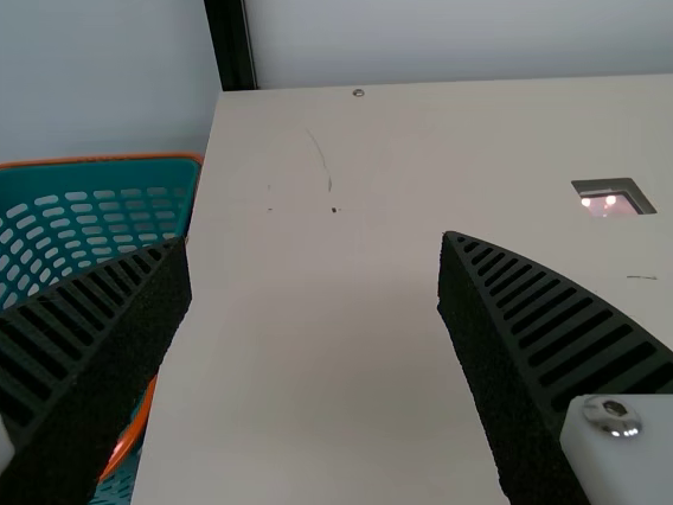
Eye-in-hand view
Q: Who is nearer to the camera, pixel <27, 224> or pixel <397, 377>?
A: Of pixel <397, 377> and pixel <27, 224>, the one nearer the lens is pixel <397, 377>.
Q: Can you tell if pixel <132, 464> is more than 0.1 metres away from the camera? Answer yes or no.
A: yes
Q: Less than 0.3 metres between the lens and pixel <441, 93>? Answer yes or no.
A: no
